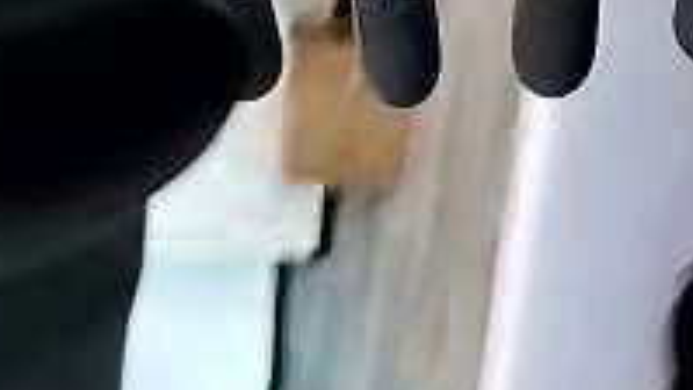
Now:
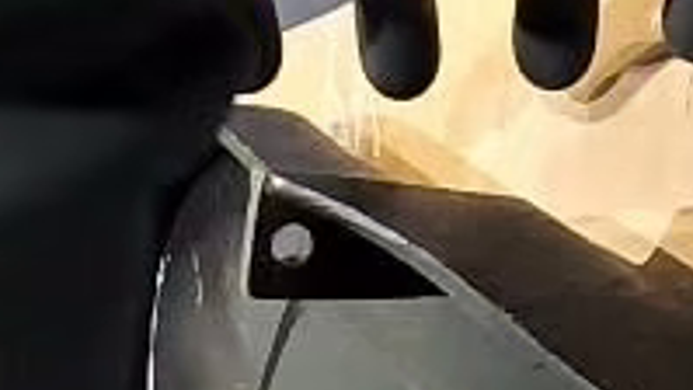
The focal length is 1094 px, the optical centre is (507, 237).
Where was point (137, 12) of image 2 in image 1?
on the gripper
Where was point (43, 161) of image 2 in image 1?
on the gripper
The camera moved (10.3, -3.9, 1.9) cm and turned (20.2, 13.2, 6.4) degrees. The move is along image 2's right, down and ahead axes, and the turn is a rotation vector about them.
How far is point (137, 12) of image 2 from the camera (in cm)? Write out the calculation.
Match in image 1: it moves with the camera, so can't triangulate
Depth ≈ 5.7 cm
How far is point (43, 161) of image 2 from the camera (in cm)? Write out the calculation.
Match in image 1: it moves with the camera, so can't triangulate
Depth ≈ 5.6 cm
